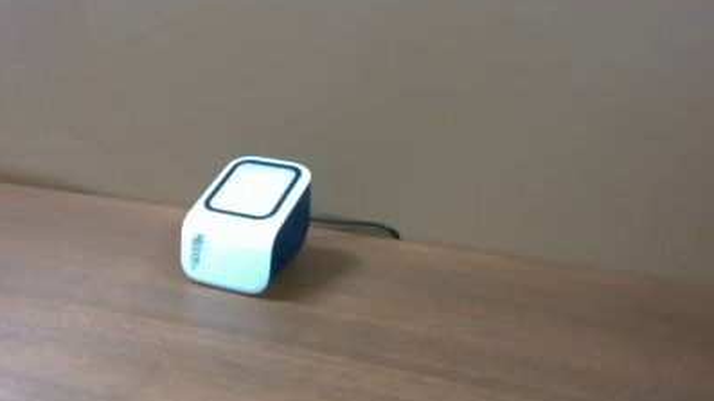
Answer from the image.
Measuring sideways from the white barcode scanner, which edge of the frame, right or left, could a ruler reach only in the longest distance?
Answer: Right.
Pushing it toward the image centre, which direction does the white barcode scanner go: right or left?
Answer: Right.
